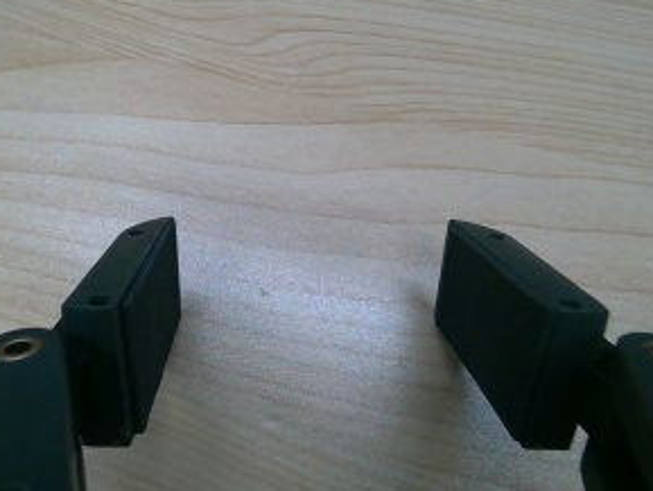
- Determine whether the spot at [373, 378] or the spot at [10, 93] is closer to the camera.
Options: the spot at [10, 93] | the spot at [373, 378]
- the spot at [373, 378]
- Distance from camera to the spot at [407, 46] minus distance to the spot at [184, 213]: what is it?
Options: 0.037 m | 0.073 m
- 0.037 m
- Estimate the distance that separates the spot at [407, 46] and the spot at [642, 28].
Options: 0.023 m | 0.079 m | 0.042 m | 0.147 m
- 0.079 m
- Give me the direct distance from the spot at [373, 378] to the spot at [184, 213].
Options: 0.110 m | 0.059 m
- 0.059 m
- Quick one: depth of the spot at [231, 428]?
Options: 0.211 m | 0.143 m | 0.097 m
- 0.097 m
